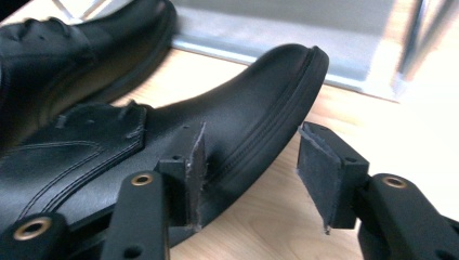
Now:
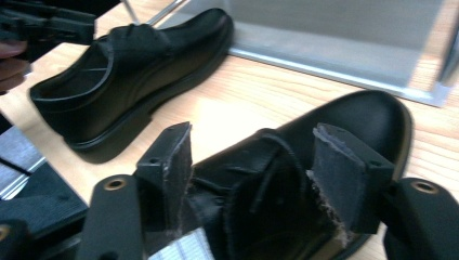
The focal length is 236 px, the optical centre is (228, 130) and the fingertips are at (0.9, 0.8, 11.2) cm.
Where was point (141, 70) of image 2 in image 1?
[50, 81]
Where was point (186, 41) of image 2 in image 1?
[111, 37]
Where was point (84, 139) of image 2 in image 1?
out of view
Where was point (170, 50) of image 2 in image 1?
[89, 50]
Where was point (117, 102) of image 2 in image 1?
[26, 121]
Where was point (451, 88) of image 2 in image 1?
[412, 81]
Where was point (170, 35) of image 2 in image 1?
[88, 30]
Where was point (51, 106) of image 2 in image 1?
out of view
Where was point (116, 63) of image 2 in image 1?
[8, 74]
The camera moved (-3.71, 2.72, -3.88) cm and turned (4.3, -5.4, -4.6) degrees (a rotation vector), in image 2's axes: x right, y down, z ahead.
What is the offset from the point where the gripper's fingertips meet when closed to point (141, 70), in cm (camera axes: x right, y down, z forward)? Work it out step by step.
In image 1: (50, 81)
Lens distortion: small
With the camera's turn undone = (50, 81) rotated by (-4.3, 5.4, 4.6) degrees = (88, 89)
Disparity in x = 88 − 141 = -53 px
Pixels from centre = 88 − 228 = -140 px
Depth = (focal length × move right − pixels from centre × move ahead) ÷ disparity = (236 × (-3.71) − (-140) × (-3.88)) ÷ (-53) = (-875.56 − 543.2) ÷ (-53) = -1418.76 ÷ (-53) = 26.8 cm
Right of the camera = (x − centre x) × depth ÷ focal length = (141 − 228) × 26.8 ÷ 236 = -9.9 cm
Down from the camera = (y − centre y) × depth ÷ focal length = (70 − 130) × 26.8 ÷ 236 = -6.8 cm
Offset = (right, down, depth) − fingertips = (-9.9, -6.8, 26.8) − (0.9, 0.8, 11.2) = (-10.8, -7.6, 15.6) cm
Between the fingers? no
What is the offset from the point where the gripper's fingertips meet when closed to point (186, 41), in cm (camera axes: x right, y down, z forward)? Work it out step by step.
In image 1: (111, 37)
Lens distortion: small
With the camera's turn undone = (111, 37) rotated by (-4.3, 5.4, 4.6) degrees = (147, 52)
Disparity in x = 147 − 186 = -39 px
Pixels from centre = 147 − 228 = -81 px
Depth = (focal length × move right − pixels from centre × move ahead) ÷ disparity = (236 × (-3.71) − (-81) × (-3.88)) ÷ (-39) = (-875.56 − 314.28) ÷ (-39) = -1189.84 ÷ (-39) = 30.5 cm
Right of the camera = (x − centre x) × depth ÷ focal length = (186 − 228) × 30.5 ÷ 236 = -5.4 cm
Down from the camera = (y − centre y) × depth ÷ focal length = (41 − 130) × 30.5 ÷ 236 = -11.5 cm
Offset = (right, down, depth) − fingertips = (-5.4, -11.5, 30.5) − (0.9, 0.8, 11.2) = (-6.3, -12.3, 19.3) cm
Between the fingers? no
